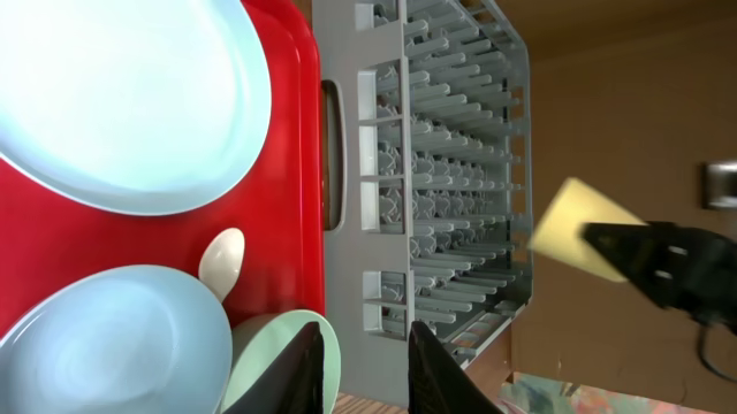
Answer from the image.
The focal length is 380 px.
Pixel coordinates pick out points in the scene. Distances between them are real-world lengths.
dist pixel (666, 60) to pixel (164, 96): 91.1 centimeters
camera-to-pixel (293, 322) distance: 31.2 centimeters
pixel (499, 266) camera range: 72.0 centimeters
